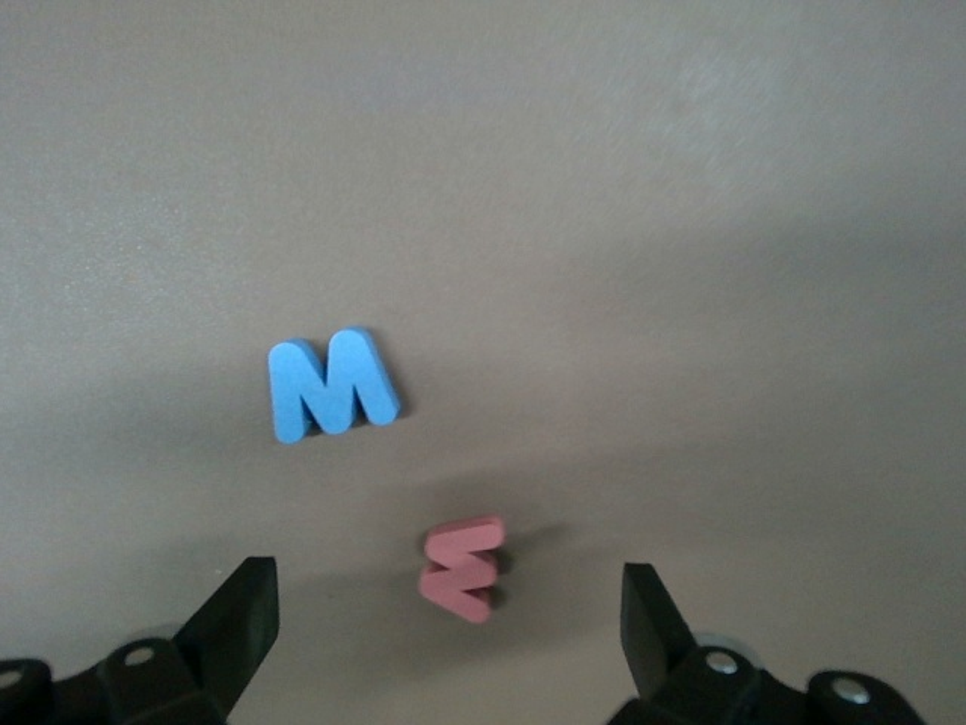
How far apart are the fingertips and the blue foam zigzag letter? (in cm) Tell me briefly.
About 6.9 centimetres straight-line.
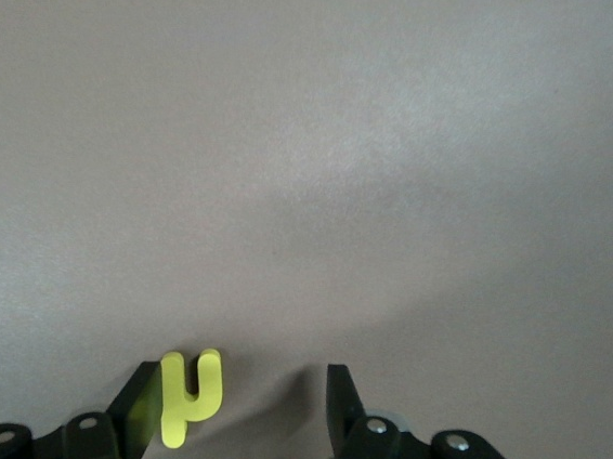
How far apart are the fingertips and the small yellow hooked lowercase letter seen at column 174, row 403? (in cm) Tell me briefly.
About 2.6 centimetres straight-line.
